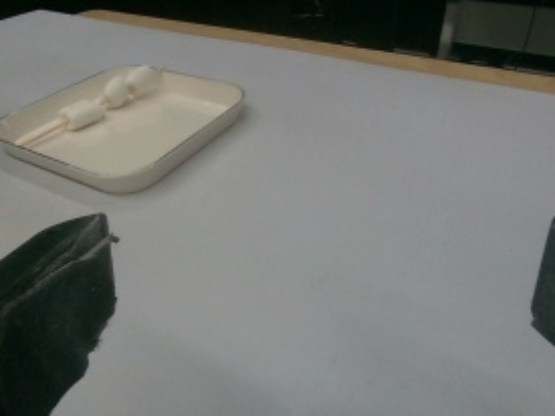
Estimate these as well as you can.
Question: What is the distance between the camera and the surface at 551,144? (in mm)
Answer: It's about 310 mm away.

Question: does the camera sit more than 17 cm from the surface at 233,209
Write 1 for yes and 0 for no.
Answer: 1

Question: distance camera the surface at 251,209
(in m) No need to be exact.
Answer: About 0.26 m.

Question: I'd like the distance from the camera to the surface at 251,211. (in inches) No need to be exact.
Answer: 10 in, roughly.

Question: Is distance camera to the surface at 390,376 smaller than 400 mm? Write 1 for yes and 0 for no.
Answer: 1

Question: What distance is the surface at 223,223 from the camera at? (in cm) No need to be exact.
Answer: The surface at 223,223 sits about 25 cm away.

